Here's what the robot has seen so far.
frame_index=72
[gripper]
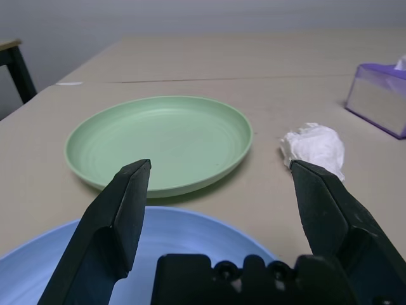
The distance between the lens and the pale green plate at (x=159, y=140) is 29.9 cm.
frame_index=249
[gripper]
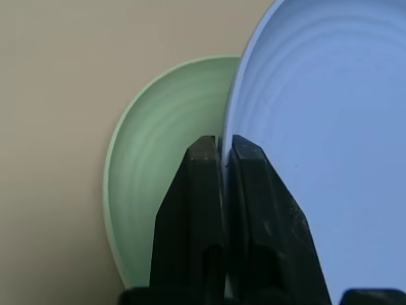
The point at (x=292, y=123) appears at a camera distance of 15.6 cm.
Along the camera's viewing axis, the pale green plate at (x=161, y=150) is 22.1 cm out.
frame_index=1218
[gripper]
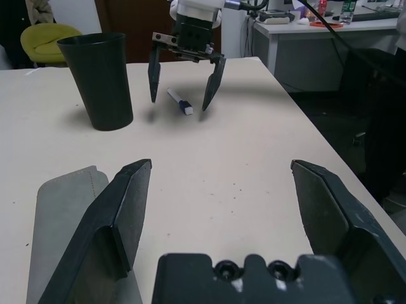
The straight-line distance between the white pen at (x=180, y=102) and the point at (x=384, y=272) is 39.4 cm.
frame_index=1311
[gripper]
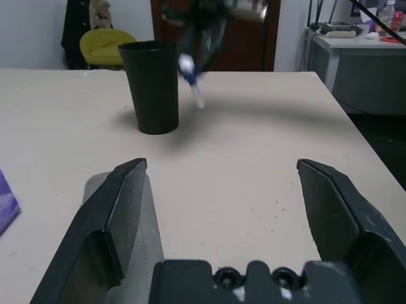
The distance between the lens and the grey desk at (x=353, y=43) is 138.0 cm.
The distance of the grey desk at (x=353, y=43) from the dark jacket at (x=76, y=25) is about 197.8 cm.
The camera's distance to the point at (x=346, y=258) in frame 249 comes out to 15.7 cm.
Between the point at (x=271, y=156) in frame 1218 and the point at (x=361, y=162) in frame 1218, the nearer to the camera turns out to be the point at (x=271, y=156) in frame 1218.
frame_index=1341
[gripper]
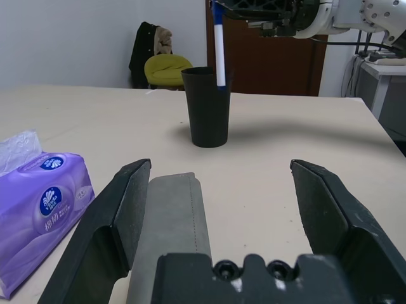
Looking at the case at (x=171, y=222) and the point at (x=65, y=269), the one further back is the case at (x=171, y=222).
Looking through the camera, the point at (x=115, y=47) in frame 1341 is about 202.1 cm away.
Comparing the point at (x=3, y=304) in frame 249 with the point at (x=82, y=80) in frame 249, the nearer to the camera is the point at (x=3, y=304) in frame 249.
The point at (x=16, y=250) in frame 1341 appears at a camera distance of 20.7 cm.
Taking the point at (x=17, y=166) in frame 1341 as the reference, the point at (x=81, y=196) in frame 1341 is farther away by 4.0 cm.
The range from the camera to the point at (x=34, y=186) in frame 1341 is 22.9 cm.
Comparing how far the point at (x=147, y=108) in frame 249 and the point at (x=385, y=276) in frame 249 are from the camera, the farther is the point at (x=147, y=108) in frame 249.
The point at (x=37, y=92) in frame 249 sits 22.6 cm from the camera.
